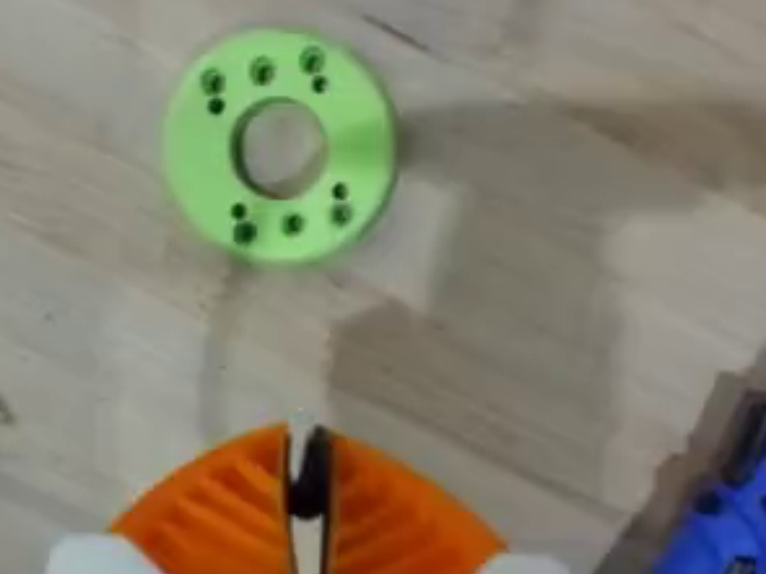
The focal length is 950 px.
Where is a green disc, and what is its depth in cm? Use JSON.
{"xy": [268, 66], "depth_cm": 36.2}
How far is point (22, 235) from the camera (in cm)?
39.6
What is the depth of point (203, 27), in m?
0.372
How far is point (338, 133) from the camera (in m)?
0.357
